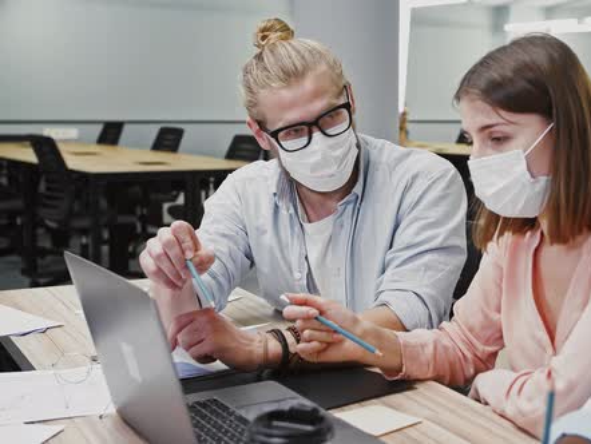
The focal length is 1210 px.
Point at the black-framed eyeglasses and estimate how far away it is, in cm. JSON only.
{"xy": [305, 129], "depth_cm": 206.4}
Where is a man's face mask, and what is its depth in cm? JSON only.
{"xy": [320, 149], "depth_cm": 207.1}
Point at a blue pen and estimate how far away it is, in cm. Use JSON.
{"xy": [342, 332], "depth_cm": 158.7}
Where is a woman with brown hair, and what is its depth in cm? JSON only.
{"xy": [534, 248], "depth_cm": 182.3}
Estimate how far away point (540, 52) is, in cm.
170.7
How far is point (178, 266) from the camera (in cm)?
187.1
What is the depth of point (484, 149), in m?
1.789
